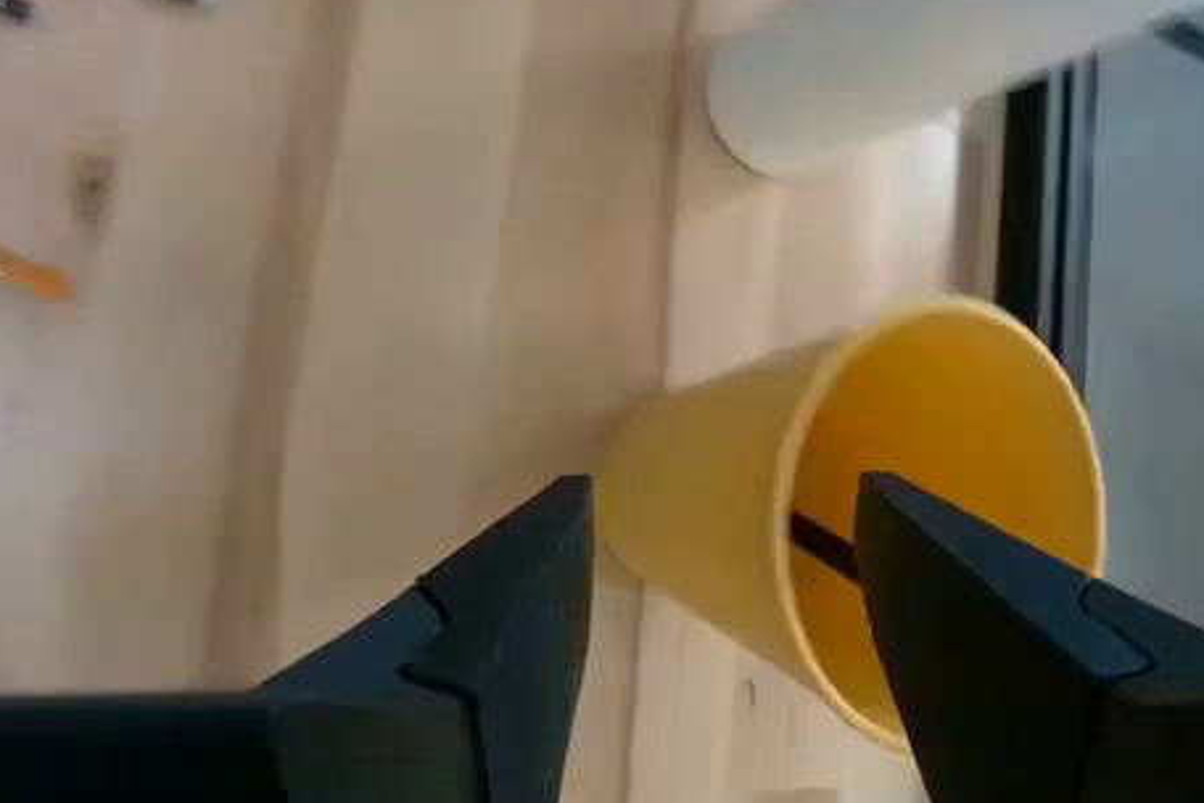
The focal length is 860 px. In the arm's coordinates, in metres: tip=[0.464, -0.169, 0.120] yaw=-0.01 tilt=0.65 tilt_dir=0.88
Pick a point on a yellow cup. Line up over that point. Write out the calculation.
Yellow cup: at (716, 489)
Going straight down, the gripper lands at: (491, 500)
Offset right in the image ≈ 0.023 m
Offset up in the image ≈ 0.003 m
Image right, in the arm's axes = (cos(yaw), sin(yaw)) = (cos(-0.01), sin(-0.01)) = (1.000, -0.010)
Image up, in the arm's axes = (-sin(yaw), cos(yaw)) = (0.010, 1.000)
Move = offset right * image right + offset up * image up = 0.023 * (1.000, -0.010) + 0.003 * (0.010, 1.000) = (0.023, 0.003) m
Target = tip + move = (0.464, -0.169) + (0.023, 0.003) = (0.487, -0.166) m
Length of the move = sqrt(0.023^2 + 0.003^2) = 0.023 m
Already lined up (within 0.02 m)? 0.023 >= 0.02, so no
